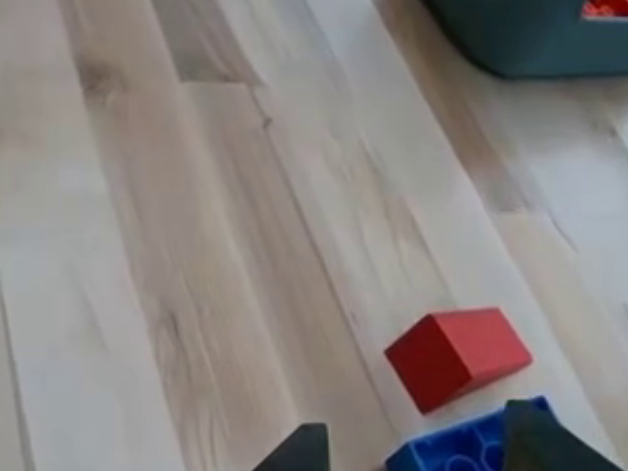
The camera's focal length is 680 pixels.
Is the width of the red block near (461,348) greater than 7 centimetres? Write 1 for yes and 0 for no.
0
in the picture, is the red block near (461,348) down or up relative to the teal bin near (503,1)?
down
